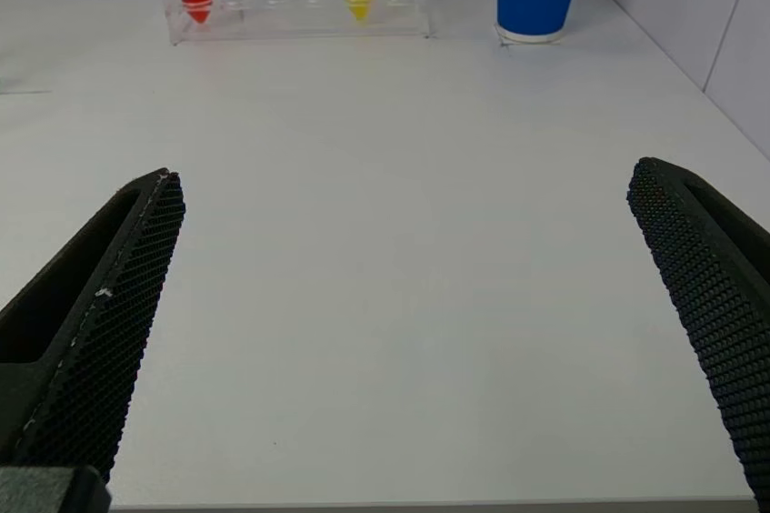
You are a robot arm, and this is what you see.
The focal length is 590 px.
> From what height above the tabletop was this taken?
~21.4 cm.
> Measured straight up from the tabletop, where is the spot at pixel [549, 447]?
~0.0 cm.
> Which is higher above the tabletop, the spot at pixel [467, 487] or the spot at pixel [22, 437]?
The spot at pixel [22, 437].
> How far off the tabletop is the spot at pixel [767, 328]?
~14.9 cm.
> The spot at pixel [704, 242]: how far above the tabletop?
~14.7 cm.
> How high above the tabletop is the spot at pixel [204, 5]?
~2.8 cm.
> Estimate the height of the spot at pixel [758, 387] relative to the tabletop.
~14.1 cm.
